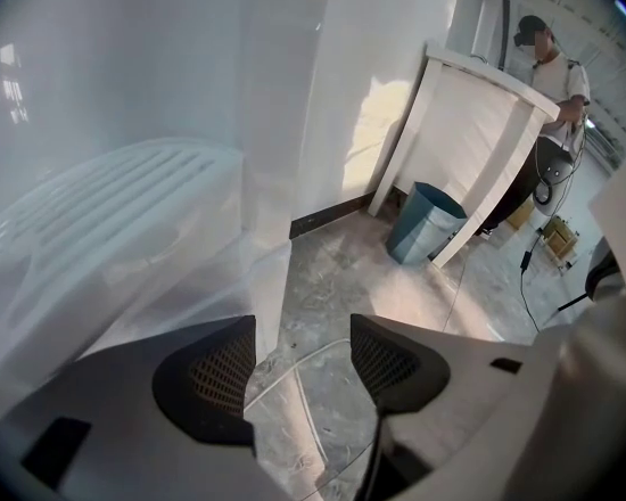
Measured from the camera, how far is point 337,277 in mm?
578

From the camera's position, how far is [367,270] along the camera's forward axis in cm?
62.5

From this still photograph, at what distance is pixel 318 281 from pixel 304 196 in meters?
0.278

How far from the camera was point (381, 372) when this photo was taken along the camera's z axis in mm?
69

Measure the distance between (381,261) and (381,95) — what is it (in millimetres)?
601

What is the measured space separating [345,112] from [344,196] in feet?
1.127

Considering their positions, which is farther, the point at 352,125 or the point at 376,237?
the point at 376,237

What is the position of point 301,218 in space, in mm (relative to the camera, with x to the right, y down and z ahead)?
(-42, -115, 594)

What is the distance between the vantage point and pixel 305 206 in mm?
568

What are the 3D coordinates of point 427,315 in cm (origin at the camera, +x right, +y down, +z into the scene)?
(40.6, 23.9, 54.1)

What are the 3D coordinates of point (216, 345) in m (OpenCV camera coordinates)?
(-0.038, 0.040, 0.060)

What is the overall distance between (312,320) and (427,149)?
771 mm

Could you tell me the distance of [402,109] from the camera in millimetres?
513

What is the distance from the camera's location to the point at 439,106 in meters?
0.439

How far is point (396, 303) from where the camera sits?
1.817 feet

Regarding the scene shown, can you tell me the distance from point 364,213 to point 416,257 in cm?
35.8

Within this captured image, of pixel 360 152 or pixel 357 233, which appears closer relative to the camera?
pixel 360 152

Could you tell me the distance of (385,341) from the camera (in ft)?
0.224

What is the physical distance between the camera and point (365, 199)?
854 millimetres

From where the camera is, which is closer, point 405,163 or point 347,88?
point 347,88

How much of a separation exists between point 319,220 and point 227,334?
0.642 metres

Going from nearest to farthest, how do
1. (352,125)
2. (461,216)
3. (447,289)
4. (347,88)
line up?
(347,88) < (352,125) < (461,216) < (447,289)

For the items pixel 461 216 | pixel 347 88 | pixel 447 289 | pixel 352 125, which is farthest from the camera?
pixel 447 289
